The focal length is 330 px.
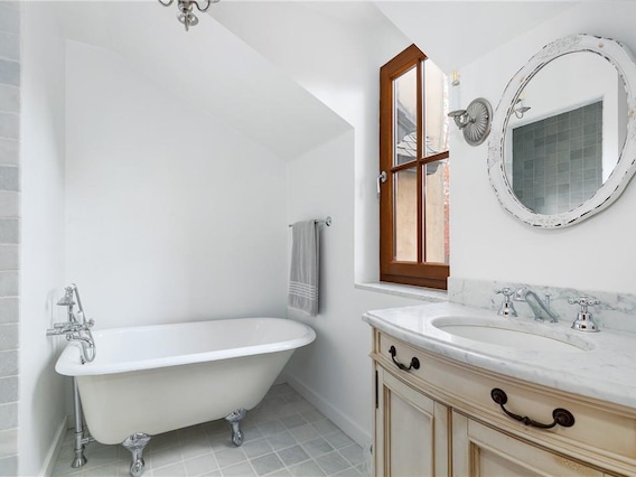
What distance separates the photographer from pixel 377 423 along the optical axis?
117 cm

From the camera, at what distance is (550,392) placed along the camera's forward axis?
0.67 m

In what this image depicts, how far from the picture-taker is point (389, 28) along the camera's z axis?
6.94ft

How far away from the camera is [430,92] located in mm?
1940

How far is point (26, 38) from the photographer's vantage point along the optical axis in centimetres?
133

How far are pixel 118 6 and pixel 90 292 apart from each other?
1.77m

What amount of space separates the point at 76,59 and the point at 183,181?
1.03m

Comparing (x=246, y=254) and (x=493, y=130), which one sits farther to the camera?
(x=246, y=254)

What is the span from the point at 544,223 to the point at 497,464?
77cm

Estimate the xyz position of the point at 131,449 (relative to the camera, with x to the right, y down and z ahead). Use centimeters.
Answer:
(-95, 108, 165)

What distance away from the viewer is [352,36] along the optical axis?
2132 millimetres

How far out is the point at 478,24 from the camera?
131cm

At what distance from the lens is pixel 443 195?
189 centimetres

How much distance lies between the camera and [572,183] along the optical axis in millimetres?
1100

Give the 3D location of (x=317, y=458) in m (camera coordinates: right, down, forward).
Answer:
(-0.01, 1.19, 1.81)

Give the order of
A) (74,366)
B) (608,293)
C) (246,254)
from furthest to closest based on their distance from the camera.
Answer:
1. (246,254)
2. (74,366)
3. (608,293)

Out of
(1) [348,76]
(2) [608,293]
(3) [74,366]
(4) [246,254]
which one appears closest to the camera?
(2) [608,293]

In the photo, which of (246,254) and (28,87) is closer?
(28,87)

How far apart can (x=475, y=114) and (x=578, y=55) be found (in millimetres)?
366

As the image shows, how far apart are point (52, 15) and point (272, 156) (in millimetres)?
1606

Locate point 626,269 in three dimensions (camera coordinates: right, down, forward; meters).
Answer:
(0.87, 0.09, 0.99)

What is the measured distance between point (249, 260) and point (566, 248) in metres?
2.11

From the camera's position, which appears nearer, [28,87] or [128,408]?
[28,87]
